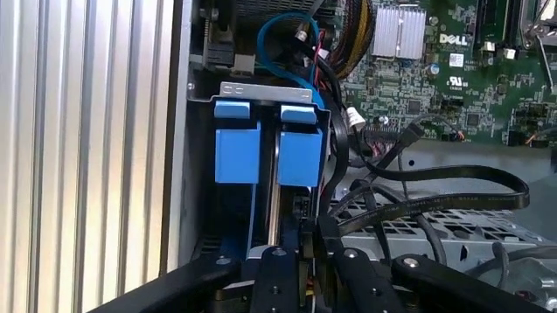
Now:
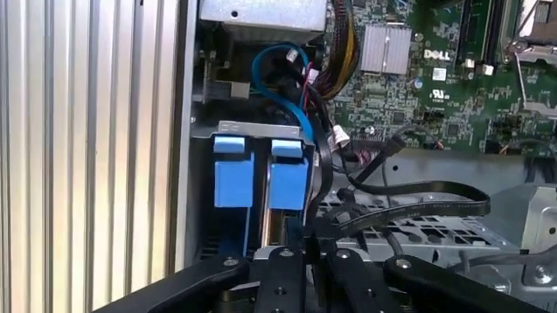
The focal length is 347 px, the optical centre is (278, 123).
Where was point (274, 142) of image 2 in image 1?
[283, 107]
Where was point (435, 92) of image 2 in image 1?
[452, 79]
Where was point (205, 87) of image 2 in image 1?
[205, 48]
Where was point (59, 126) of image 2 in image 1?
[50, 116]
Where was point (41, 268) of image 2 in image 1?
[26, 274]
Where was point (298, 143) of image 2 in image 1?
[311, 109]
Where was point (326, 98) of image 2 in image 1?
[338, 77]
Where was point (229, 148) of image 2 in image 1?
[232, 111]
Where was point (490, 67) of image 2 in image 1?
[512, 51]
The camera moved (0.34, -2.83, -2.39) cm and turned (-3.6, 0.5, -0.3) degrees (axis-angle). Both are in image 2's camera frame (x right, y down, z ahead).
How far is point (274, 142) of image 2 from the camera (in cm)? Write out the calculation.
In image 1: (283, 107)
Lens distortion: small
Without the rotation = (283, 107) rotated by (3.6, -0.5, 0.3) degrees = (280, 85)
Shift in y = 85 - 142 = -57 px
Pixels from centre = 85 - 123 = -38 px
Depth = (focal length · move down - pixels from centre · move ahead) / shift = (347 · (-2.83) - (-38) · (-2.39)) / (-57) = (-982.01 - 90.82) / (-57) = -1072.83 / (-57) = 18.8 cm
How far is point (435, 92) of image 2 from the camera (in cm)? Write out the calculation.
In image 1: (452, 79)
Lens distortion: small
Without the rotation = (452, 79) rotated by (3.6, -0.5, 0.3) degrees = (450, 58)
Shift in y = 58 - 92 = -34 px
Pixels from centre = 58 - 123 = -65 px
Depth = (focal length · move down - pixels from centre · move ahead) / shift = (347 · (-2.83) - (-65) · (-2.39)) / (-34) = (-982.01 - 155.35) / (-34) = -1137.36 / (-34) = 33.5 cm
